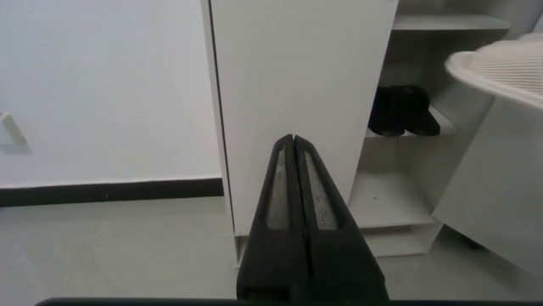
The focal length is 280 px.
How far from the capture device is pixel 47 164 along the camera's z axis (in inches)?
26.89

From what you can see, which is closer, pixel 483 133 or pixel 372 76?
pixel 372 76

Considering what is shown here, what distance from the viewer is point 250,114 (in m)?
0.378

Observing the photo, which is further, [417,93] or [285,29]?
[417,93]

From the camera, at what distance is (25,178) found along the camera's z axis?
700 mm

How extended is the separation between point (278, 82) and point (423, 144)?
44.5cm

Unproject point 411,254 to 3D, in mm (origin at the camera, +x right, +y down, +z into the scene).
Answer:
(341, 238, 676)

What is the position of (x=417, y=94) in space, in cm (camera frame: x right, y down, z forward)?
(30.3, -12.7, 57.6)

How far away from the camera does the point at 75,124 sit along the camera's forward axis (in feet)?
2.062

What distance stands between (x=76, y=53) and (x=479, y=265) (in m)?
0.991

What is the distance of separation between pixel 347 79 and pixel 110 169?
2.046 feet

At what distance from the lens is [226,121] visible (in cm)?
37.8

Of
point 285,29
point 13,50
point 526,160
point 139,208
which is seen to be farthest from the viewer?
point 139,208

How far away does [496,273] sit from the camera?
0.643 metres

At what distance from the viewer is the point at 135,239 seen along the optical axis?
26.75 inches

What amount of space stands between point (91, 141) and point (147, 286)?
355 mm

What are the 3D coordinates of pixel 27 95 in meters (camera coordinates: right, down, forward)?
(-0.509, -0.127, 0.583)

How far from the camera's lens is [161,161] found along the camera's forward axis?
0.707 metres

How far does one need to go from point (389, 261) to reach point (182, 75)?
24.83 inches

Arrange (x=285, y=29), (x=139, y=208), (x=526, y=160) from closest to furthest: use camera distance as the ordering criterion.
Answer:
(x=285, y=29) → (x=526, y=160) → (x=139, y=208)

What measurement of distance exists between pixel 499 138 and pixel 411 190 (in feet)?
0.797

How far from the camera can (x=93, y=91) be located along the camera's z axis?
59.0 cm

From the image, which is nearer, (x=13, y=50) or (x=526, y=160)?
(x=526, y=160)
